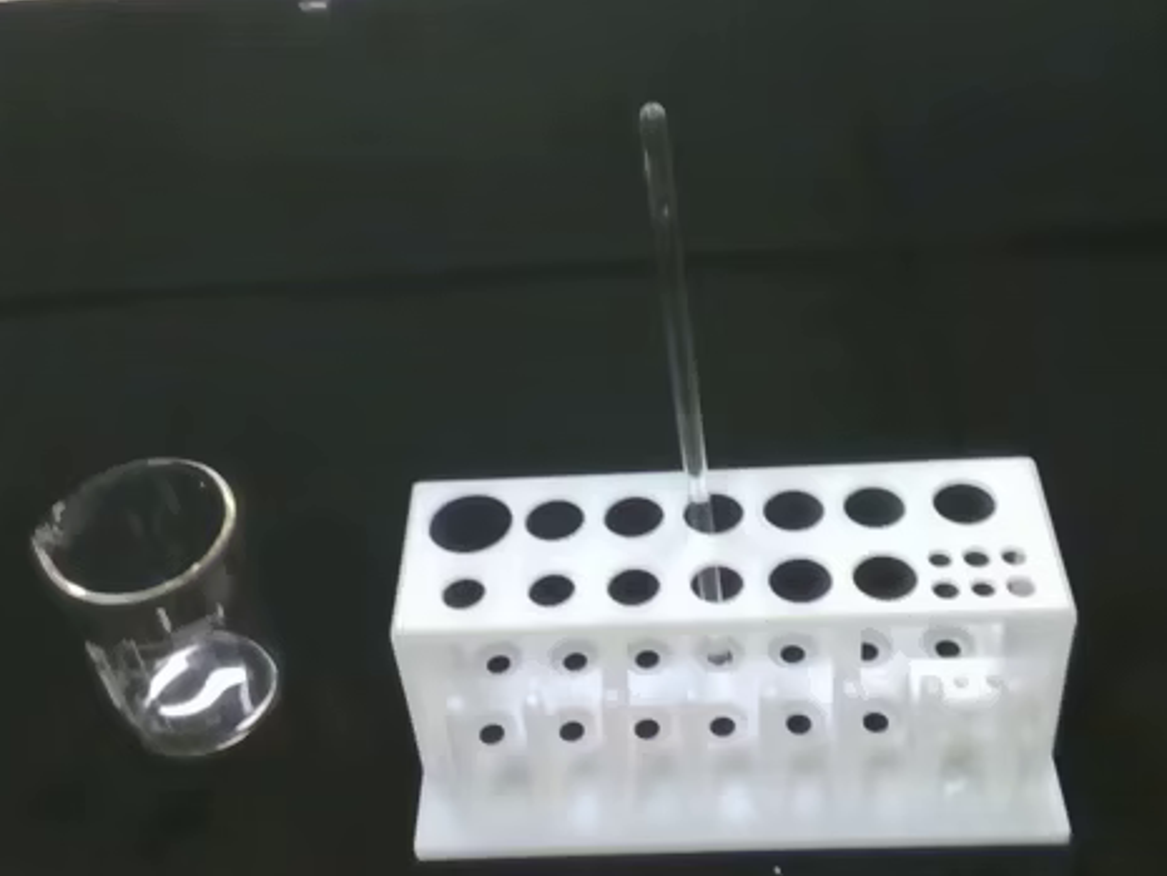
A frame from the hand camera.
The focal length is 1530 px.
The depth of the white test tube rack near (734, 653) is 529 mm.
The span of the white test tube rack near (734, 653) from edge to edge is 133 mm.
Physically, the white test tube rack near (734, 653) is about 228 mm in length.
